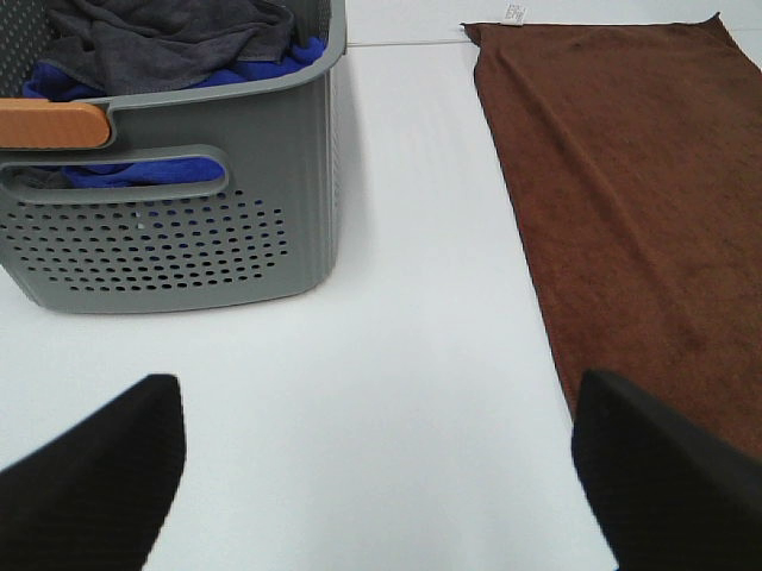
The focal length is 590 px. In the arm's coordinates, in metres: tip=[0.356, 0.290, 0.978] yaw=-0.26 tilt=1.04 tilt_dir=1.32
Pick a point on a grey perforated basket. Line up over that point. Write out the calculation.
Grey perforated basket: at (180, 238)
Where the gripper would land: below the picture
Error right in the picture: about -0.122 m
Error up in the picture: about 0.192 m
Picture right, in the arm's axes = (cos(yaw), sin(yaw)) = (cos(-0.26), sin(-0.26)) = (0.966, -0.257)
Picture up, in the arm's axes = (-sin(yaw), cos(yaw)) = (0.257, 0.966)
Move = error right * picture right + error up * picture up = -0.122 * (0.966, -0.257) + 0.192 * (0.257, 0.966) = (-0.069, 0.217) m
Goal = tip + move = (0.356, 0.290) + (-0.069, 0.217) = (0.287, 0.507) m
Distance to move = sqrt((-0.069)^2 + 0.217^2) = 0.228 m
Already lined up (within 0.02 m)? 0.228 >= 0.02, so no
